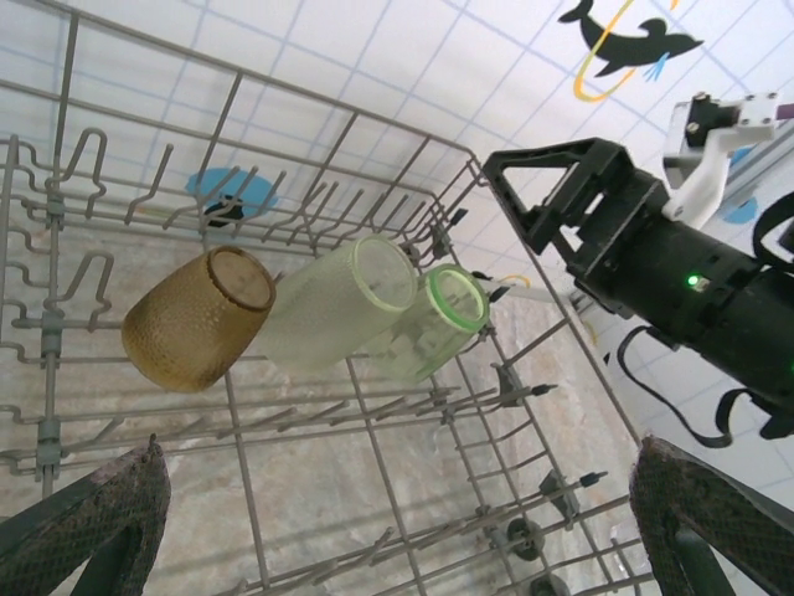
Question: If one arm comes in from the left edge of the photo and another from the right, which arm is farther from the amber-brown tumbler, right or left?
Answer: Right.

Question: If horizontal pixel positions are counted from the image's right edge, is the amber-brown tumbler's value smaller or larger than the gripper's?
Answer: Larger.

